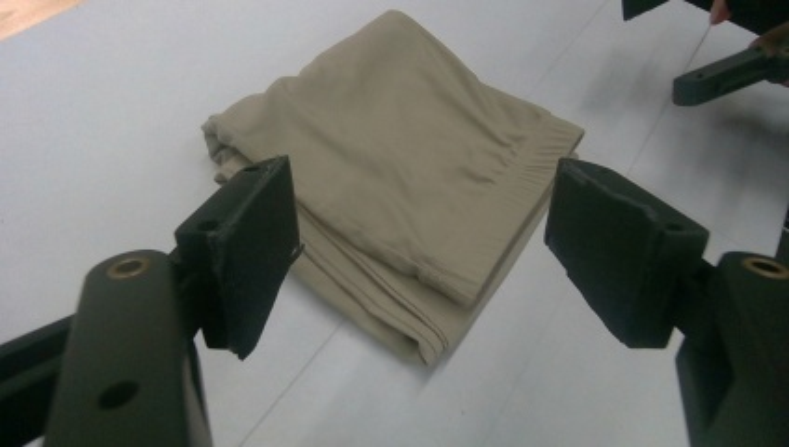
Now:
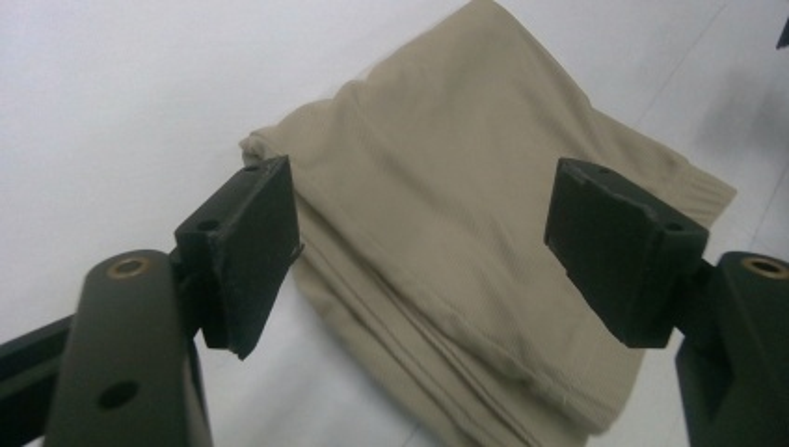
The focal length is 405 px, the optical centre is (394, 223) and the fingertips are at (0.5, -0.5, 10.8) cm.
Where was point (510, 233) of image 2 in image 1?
[407, 174]
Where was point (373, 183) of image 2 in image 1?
[300, 146]
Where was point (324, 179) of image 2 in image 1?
[261, 143]
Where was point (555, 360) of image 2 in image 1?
[432, 251]
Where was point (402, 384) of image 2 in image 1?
[325, 284]
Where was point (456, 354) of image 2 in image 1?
[366, 262]
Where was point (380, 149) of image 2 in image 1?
[305, 123]
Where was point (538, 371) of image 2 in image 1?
[420, 262]
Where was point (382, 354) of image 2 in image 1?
[309, 264]
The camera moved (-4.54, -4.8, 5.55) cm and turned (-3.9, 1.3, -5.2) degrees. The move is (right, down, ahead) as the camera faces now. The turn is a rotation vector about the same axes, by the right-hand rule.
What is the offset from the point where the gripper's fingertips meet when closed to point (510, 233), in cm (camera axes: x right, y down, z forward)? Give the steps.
Match in image 1: (407, 174)
Lens distortion: small
Corrected for the turn = (407, 174) rotated by (3.9, -1.3, 5.2) degrees = (404, 147)
Parallax in x = 404 - 510 = -106 px
Pixels from centre = 404 - 394 = 10 px
Depth = (focal length * move right - pixels from centre * move ahead) / parallax = (405 * (-4.54) - 10 * 5.55) / (-106) = (-1838.7 - 55.5) / (-106) = -1894.2 / (-106) = 17.9 cm
Right of the camera = (x - centre x) * depth / focal length = (510 - 394) * 17.9 / 405 = 5.1 cm
Down from the camera = (y - centre y) * depth / focal length = (233 - 223) * 17.9 / 405 = 0.4 cm
From the fingertips = (right, down, depth) - fingertips = (5.1, 0.4, 17.9) - (0.5, -0.5, 10.8) = (4.6, 0.9, 7.1) cm
Between the fingers? no
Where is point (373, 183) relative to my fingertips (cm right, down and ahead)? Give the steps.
Match in image 1: (300, 146)
Lens distortion: small
Corrected for the turn = (300, 146) rotated by (3.9, -1.3, 5.2) degrees = (297, 108)
Parallax in x = 297 - 373 = -76 px
Pixels from centre = 297 - 394 = -97 px
Depth = (focal length * move right - pixels from centre * move ahead) / parallax = (405 * (-4.54) - (-97) * 5.55) / (-76) = (-1838.7 - (-538.35)) / (-76) = -1300.35 / (-76) = 17.1 cm
Right of the camera = (x - centre x) * depth / focal length = (373 - 394) * 17.1 / 405 = -0.9 cm
Down from the camera = (y - centre y) * depth / focal length = (183 - 223) * 17.1 / 405 = -1.7 cm
From the fingertips = (right, down, depth) - fingertips = (-0.9, -1.7, 17.1) - (0.5, -0.5, 10.8) = (-1.4, -1.2, 6.3) cm
Between the fingers? no
